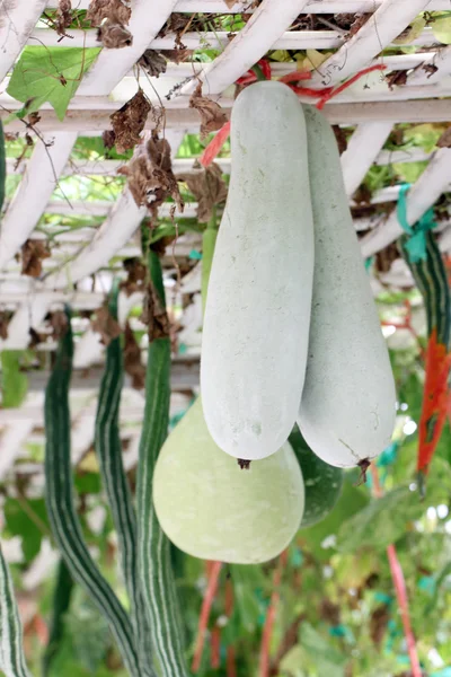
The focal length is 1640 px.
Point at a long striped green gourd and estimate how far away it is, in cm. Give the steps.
Pixel: (65, 502)
Opposite edges: (69, 313), (133, 675)
Span in pixels = sqrt((133 - 69)^2 + (675 - 313)^2) = 368 px
Physical span ≈ 65.4 cm
Depth = focal length * physical span / span in pixels = 1640 * 65.4 / 368 = 291.5 cm
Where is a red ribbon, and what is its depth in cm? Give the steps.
Pixel: (295, 88)
Opposite edges: (201, 156), (383, 63)
Span in pixels = sqrt((383 - 201)^2 + (156 - 63)^2) = 204 px
Physical span ≈ 28.6 cm
Depth = focal length * physical span / span in pixels = 1640 * 28.6 / 204 = 229.9 cm
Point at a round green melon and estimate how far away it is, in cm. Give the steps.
Pixel: (224, 497)
Opposite edges: (158, 459), (293, 535)
Span in pixels = sqrt((293 - 158)^2 + (535 - 459)^2) = 155 px
Physical span ≈ 23.0 cm
Depth = focal length * physical span / span in pixels = 1640 * 23.0 / 155 = 243.4 cm
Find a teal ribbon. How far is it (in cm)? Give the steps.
Pixel: (414, 230)
Opposite edges: (405, 184), (422, 260)
Span in pixels = sqrt((422 - 405)^2 + (260 - 184)^2) = 78 px
Physical span ≈ 13.4 cm
Depth = focal length * physical span / span in pixels = 1640 * 13.4 / 78 = 281.7 cm
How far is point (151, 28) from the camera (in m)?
2.114
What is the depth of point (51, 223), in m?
2.843
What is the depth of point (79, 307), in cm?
325.5
